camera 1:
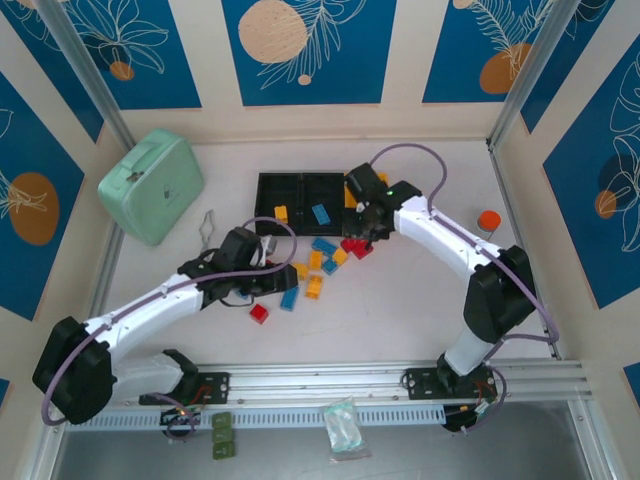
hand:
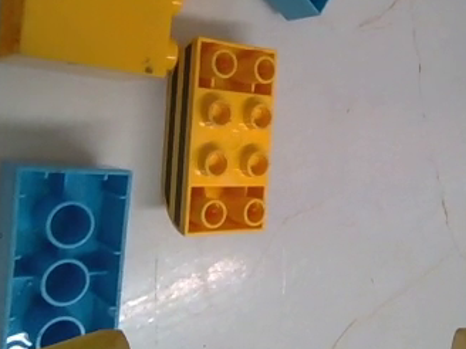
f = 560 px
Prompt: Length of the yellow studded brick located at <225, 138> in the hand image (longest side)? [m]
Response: Roughly 0.063 meters.

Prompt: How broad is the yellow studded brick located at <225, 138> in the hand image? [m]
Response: Just about 0.036 meters.

